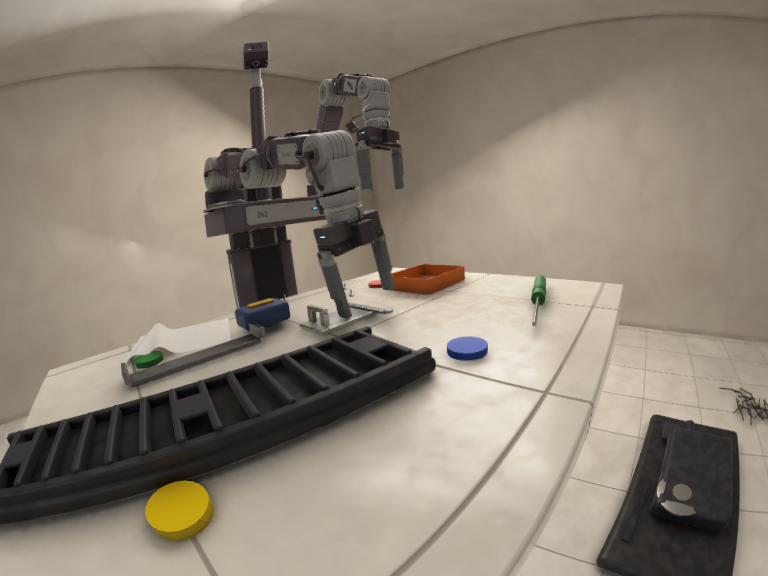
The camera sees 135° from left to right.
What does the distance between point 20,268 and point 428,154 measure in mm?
3702

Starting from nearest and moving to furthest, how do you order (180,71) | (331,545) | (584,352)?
(331,545)
(584,352)
(180,71)

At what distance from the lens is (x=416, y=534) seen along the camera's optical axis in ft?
0.500

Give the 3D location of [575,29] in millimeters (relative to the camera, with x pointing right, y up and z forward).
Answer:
(1547, 2089, 1720)

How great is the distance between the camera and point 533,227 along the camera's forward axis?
2.523 m

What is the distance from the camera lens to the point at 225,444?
21.4 centimetres

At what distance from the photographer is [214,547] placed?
0.137 m

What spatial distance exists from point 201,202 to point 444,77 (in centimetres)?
250.4

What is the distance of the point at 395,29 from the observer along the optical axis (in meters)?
2.042

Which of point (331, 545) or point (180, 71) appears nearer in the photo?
point (331, 545)

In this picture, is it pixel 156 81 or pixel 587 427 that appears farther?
pixel 156 81

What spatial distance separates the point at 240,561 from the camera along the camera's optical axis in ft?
0.426

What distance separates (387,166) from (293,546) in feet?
11.926

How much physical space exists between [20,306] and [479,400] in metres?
2.841

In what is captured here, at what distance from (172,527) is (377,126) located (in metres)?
0.814

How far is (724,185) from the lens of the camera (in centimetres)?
131.4

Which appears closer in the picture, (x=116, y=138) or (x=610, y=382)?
(x=610, y=382)

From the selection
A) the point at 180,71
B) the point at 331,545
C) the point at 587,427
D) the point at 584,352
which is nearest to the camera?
the point at 331,545

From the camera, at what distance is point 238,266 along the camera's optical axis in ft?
3.552

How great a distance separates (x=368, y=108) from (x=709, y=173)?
2.471 meters

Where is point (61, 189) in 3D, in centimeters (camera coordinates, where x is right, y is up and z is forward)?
(-231.2, 70.6, 144.0)

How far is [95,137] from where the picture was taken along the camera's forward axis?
156.3cm

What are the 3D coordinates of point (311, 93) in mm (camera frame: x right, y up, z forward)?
(-753, 2020, 2919)
